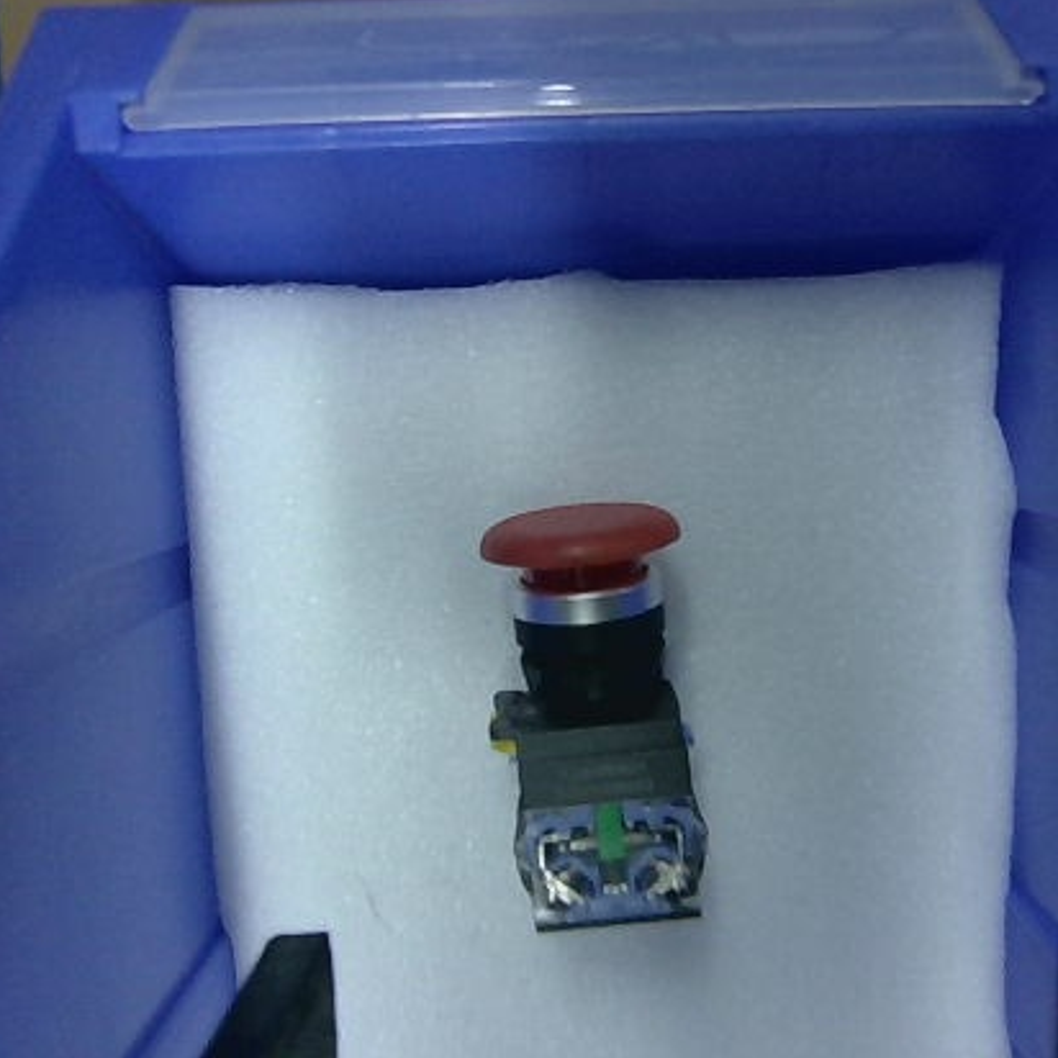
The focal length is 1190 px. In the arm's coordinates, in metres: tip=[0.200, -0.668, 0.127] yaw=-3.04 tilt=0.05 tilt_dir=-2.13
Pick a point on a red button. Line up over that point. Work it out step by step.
Red button: at (589, 707)
Where the gripper would land: (670, 802)
Error right in the image ≈ -0.015 m
Error up in the image ≈ 0.019 m
Image right, in the arm's axes = (cos(yaw), sin(yaw)) = (cos(-3.04), sin(-3.04)) = (-0.995, -0.101)
Image up, in the arm's axes = (-sin(yaw), cos(yaw)) = (0.101, -0.995)
Move = error right × image right + error up × image up = -0.015 × (-0.995, -0.101) + 0.019 × (0.101, -0.995) = (0.017, -0.017) m
Goal = tip + move = (0.200, -0.668) + (0.017, -0.017) = (0.217, -0.685) m
Distance to move = √(0.017² + (-0.017)²) = 0.024 m
Lined up already (within 0.02 m)? 0.024 ≥ 0.02, so no
